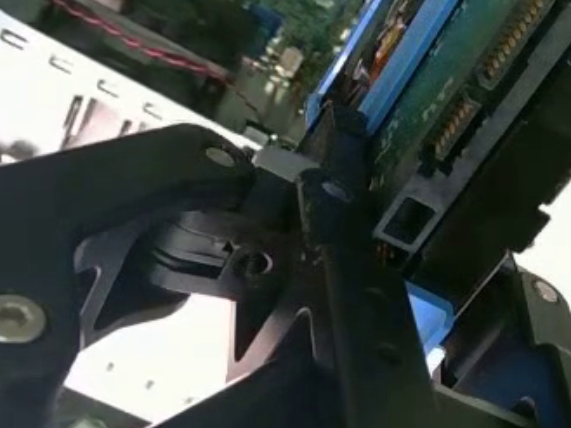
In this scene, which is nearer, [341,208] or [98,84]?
[341,208]

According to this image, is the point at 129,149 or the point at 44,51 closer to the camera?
the point at 129,149

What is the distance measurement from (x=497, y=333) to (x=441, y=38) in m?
0.059

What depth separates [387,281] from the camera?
0.302ft

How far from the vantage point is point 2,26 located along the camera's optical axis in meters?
0.308

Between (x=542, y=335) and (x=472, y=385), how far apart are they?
0.016 m

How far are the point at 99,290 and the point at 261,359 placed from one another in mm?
24

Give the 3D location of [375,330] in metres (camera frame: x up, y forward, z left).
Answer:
(-0.014, 0.082, -0.011)

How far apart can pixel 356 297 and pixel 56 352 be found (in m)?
0.036

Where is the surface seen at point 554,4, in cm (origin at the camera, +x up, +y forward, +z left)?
(3.1, 9.9, -4.0)

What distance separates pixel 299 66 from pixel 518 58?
342 mm

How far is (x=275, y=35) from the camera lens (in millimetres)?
449

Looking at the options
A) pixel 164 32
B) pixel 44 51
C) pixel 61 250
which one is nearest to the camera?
pixel 61 250

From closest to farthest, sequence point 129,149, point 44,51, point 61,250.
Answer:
1. point 61,250
2. point 129,149
3. point 44,51

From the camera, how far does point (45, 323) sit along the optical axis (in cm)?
7.1

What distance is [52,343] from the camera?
0.229ft

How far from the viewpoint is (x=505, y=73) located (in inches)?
4.13

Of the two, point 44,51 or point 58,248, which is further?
point 44,51

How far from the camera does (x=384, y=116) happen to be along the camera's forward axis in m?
0.146

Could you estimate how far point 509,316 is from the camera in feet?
0.373

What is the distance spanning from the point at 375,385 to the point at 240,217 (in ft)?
0.146

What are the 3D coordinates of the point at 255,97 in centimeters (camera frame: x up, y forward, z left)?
(6.5, 39.2, 1.6)

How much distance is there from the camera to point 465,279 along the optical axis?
124 millimetres
